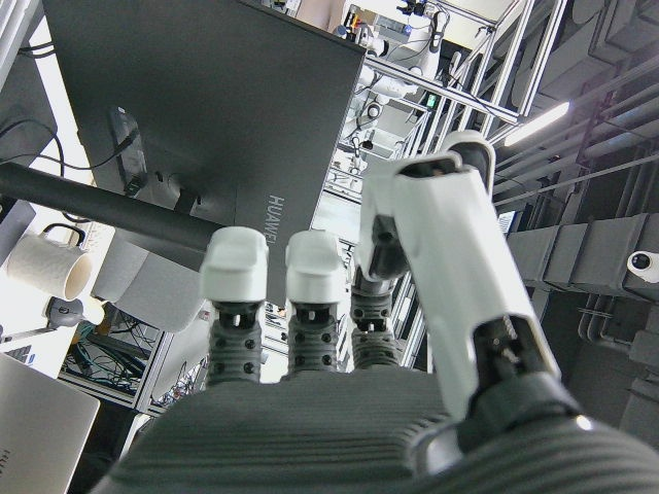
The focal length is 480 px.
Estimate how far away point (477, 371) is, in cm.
8.9
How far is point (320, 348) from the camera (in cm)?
18.7
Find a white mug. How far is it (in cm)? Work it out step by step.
Position in the image: (56, 268)
Endpoints: (19, 242), (91, 273)
Apparent size = √((91 - 19)² + (273 - 242)²) = 78 px
True size ≈ 11.9 cm
Distance from the camera = focal length × true size / apparent size = 480 × 11.9 / 78 = 73.2 cm
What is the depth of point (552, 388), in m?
0.083
